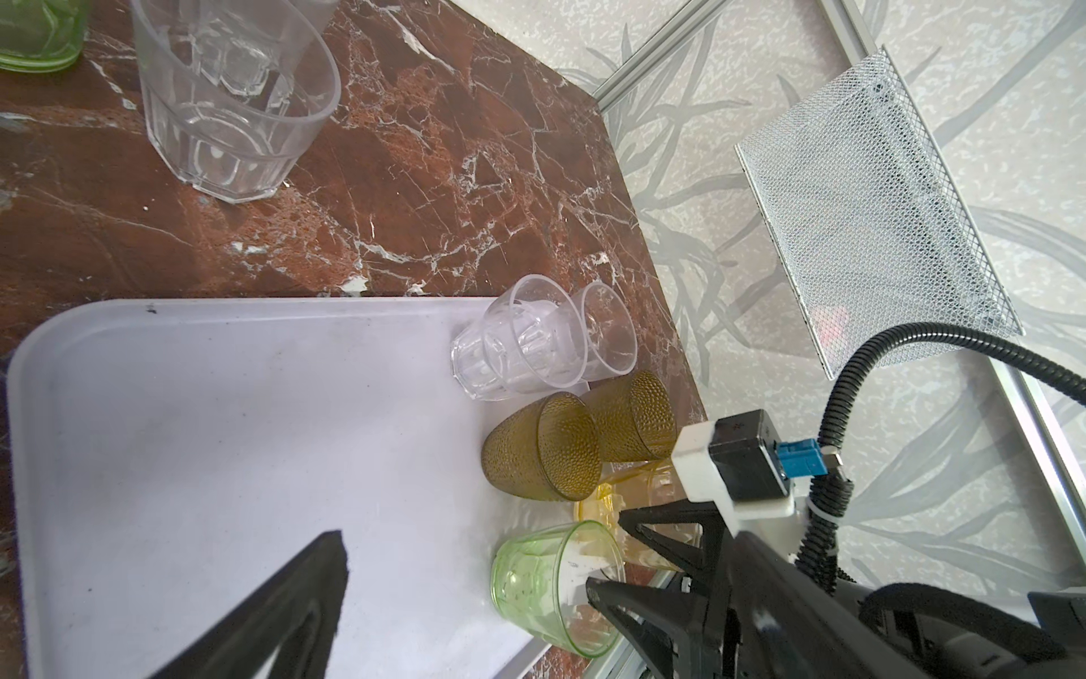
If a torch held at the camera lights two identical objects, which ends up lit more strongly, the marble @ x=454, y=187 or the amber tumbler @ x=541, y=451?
the amber tumbler
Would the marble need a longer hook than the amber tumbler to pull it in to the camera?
yes
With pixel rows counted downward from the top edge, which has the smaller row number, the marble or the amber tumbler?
the marble
